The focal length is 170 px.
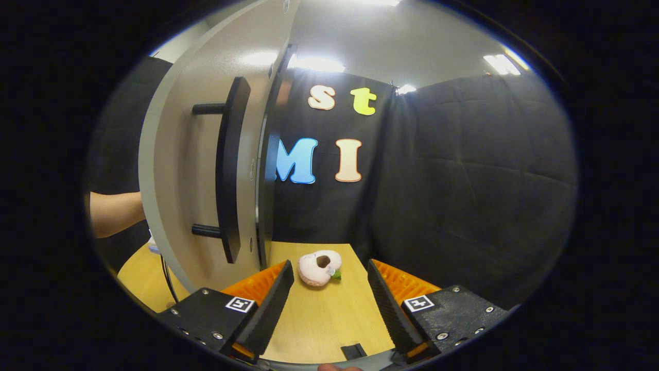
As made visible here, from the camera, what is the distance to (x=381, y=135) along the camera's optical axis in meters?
0.986

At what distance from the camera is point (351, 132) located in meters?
0.956

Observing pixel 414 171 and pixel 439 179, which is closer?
pixel 439 179

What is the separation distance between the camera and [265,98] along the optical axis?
0.306 m

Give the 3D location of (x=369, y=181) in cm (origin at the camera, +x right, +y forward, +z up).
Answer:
(24.2, 98.8, 5.4)

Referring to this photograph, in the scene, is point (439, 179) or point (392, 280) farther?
point (439, 179)

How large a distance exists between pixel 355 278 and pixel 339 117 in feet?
3.283

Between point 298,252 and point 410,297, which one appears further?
point 298,252

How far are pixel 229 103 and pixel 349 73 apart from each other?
1.320 metres

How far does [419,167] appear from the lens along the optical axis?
76.1 cm

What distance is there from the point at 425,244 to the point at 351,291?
1.445 ft

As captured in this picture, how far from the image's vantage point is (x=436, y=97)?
66.3cm

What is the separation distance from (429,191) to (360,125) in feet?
2.034

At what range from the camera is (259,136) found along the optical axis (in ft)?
1.143

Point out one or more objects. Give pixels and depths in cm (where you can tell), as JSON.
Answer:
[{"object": "wooden table", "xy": [319, 319]}, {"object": "pink doughnut-shaped soft toy", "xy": [319, 267], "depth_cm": 51.2}, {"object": "pale cabinet door", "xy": [180, 159]}]

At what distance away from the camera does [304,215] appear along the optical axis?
35.08 inches

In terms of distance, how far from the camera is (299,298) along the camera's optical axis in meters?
0.435

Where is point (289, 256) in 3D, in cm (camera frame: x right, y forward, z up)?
(-18.3, 65.8, -34.2)
